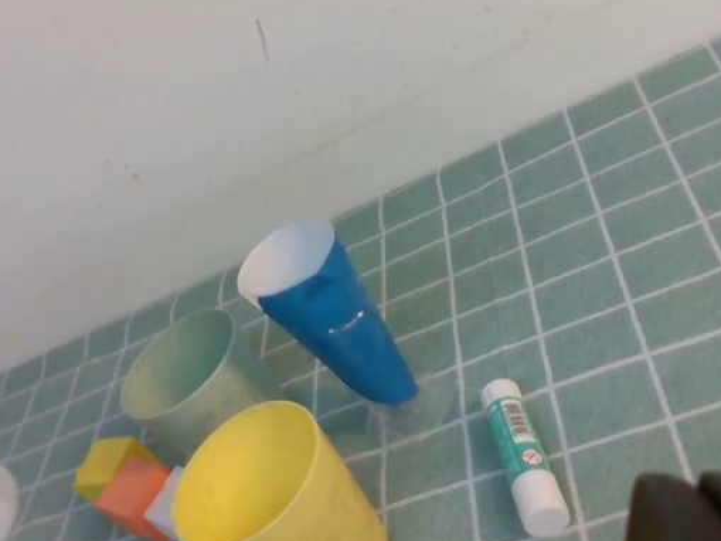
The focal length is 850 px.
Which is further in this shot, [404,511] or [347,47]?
[347,47]

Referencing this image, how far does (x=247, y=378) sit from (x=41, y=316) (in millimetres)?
371

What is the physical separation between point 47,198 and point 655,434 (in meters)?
0.50

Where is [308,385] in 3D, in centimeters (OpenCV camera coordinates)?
(-3.4, 7.4, 54.5)

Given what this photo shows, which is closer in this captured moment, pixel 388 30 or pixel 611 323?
pixel 611 323

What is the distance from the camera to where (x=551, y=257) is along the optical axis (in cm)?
51.8

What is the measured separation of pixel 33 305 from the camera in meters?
0.75

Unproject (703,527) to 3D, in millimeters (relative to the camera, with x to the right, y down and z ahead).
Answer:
(38, 29, 96)

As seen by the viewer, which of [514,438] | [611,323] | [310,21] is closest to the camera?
[514,438]

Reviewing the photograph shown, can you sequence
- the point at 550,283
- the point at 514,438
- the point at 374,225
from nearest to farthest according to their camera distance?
the point at 514,438 → the point at 550,283 → the point at 374,225

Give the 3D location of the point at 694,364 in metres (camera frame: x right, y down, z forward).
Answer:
(0.158, 0.045, 0.411)

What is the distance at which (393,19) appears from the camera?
1.929 feet

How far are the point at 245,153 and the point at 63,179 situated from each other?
0.483 ft

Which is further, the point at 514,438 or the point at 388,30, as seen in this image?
the point at 388,30

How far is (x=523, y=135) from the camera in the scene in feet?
2.05

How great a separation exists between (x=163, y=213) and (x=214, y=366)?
0.22 m

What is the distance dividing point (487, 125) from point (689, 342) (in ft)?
0.87

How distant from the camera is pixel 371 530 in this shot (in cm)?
40.2

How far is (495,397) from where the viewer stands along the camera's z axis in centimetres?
42.9

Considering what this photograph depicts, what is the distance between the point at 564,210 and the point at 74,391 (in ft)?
1.38

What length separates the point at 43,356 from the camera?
77.3 cm

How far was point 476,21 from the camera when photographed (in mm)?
588

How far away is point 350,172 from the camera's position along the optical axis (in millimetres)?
663
